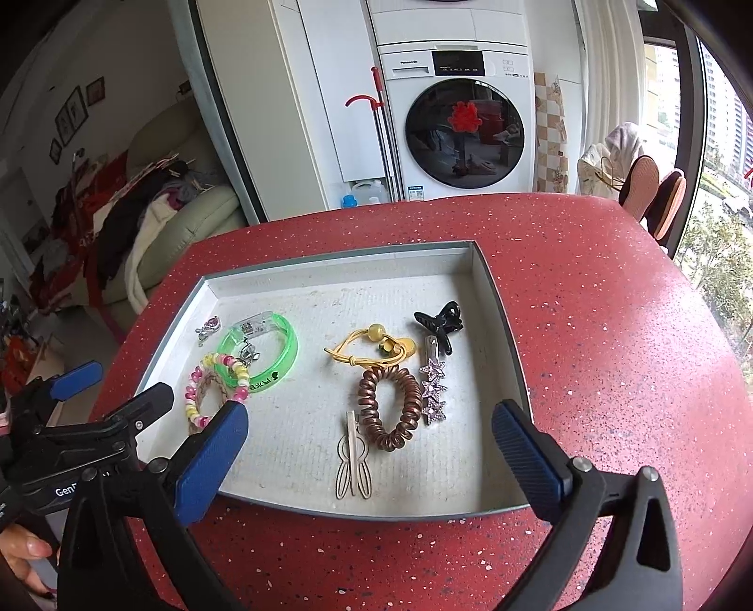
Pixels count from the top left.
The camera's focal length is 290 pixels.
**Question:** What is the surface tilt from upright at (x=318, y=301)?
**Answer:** 90°

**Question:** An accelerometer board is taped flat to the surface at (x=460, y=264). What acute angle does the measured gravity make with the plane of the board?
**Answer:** 6°

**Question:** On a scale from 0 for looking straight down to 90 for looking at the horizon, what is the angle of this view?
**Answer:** 47°

